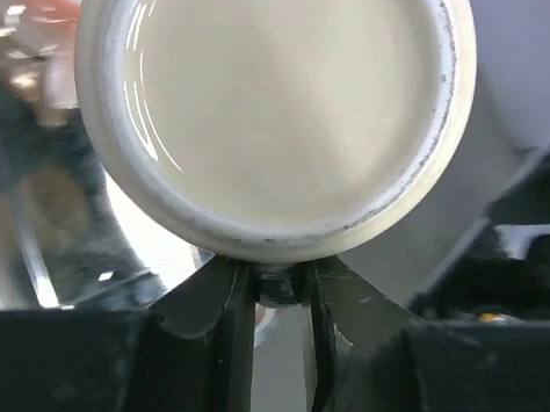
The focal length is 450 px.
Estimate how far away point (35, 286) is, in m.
0.30
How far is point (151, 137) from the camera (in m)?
0.09
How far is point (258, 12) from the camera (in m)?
0.09
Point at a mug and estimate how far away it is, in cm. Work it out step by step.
Pixel: (275, 45)
Opposite edges: (76, 79), (473, 79)
Span in the image = 473 - 76 = 397 px
Real span: about 7.9 cm
Depth = focal length * real span / span in the image = 450 * 7.9 / 397 = 9.0 cm
